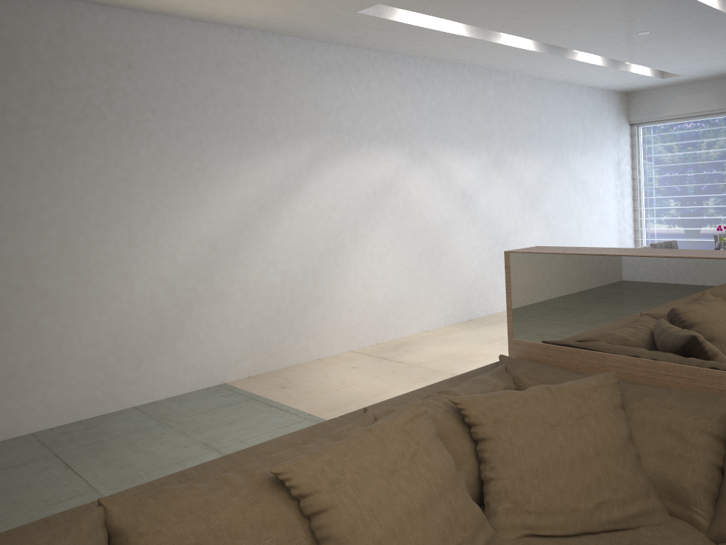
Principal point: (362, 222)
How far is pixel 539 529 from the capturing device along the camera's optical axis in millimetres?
1479

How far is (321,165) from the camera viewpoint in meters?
4.96

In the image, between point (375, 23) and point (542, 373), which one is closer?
point (542, 373)

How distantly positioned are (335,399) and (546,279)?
2.10 meters

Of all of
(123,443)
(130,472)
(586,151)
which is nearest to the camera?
(130,472)

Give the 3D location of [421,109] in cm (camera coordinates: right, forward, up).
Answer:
(54, 575, 104)

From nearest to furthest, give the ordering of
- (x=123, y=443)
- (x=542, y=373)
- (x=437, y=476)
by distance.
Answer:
(x=437, y=476), (x=542, y=373), (x=123, y=443)

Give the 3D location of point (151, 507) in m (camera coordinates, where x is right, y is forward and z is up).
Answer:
(-0.41, 1.20, -0.54)

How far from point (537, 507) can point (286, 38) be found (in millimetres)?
3990

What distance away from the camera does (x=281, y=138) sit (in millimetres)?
4719

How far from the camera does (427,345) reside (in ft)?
17.0

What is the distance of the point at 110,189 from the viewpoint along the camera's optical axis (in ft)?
12.7

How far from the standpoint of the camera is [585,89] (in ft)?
25.3

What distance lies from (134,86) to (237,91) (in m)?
0.74

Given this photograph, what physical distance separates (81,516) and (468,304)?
17.0 ft

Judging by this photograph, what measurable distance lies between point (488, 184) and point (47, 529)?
5.62m

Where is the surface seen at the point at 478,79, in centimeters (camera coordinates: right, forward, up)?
(117, 631, 144)

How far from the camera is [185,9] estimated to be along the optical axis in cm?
401

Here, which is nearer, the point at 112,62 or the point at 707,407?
the point at 707,407

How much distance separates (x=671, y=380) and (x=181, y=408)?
2933mm

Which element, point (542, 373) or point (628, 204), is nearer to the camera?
point (542, 373)

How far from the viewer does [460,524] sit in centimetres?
135

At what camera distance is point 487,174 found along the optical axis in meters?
6.39
